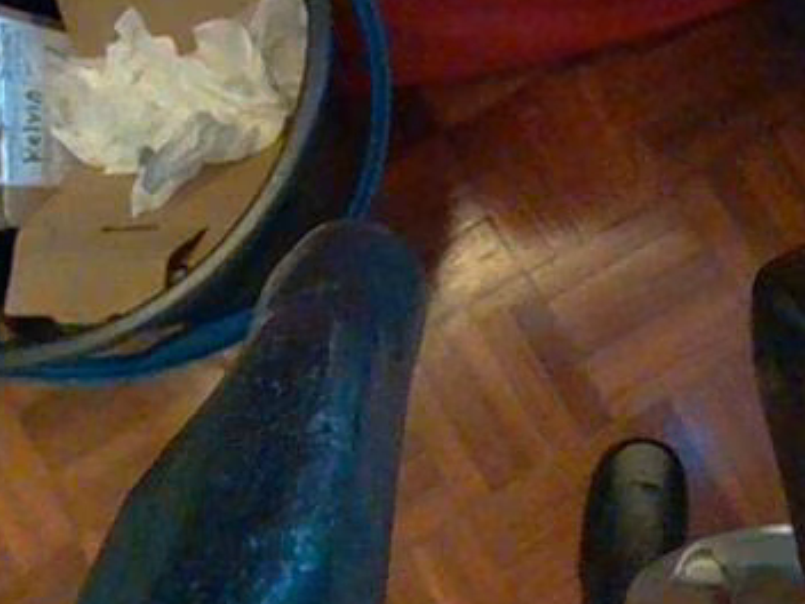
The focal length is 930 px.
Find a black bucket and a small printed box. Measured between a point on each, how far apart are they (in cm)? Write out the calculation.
Black bucket: at (330, 26), depth ≈ 41.4 cm
Small printed box: at (3, 108), depth ≈ 53.6 cm
Gap in the image plane ≈ 21.6 cm
Depth gap = 53.6 − 41.4 = 12.2 cm
Straight-line distance = √(gap in the image plane² + depth gap²) = √(21.6² + 12.2²) = 24.8 cm
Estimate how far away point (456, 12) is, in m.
0.57
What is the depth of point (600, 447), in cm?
64.9
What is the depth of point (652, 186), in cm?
67.8
